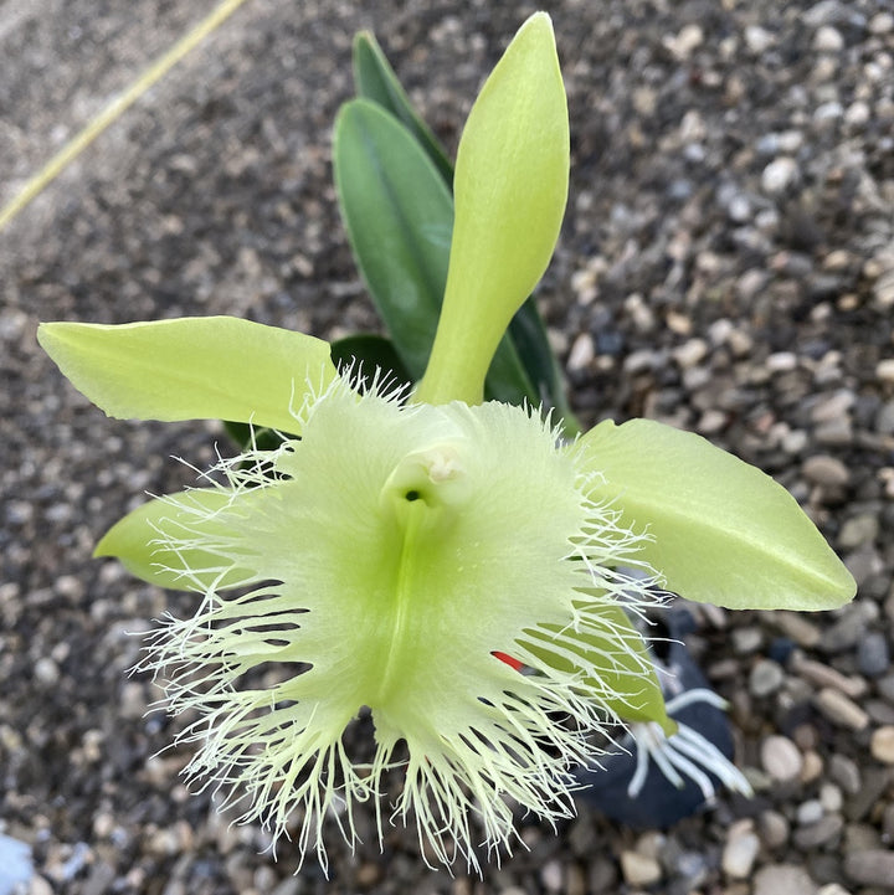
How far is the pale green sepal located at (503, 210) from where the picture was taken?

About 24.5 cm

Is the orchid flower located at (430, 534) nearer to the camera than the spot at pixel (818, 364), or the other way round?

The orchid flower located at (430, 534)

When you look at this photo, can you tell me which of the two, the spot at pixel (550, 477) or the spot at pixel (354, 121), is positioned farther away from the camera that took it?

The spot at pixel (354, 121)

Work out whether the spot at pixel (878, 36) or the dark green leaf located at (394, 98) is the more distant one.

The spot at pixel (878, 36)

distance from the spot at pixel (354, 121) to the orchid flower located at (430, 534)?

About 13.5 cm

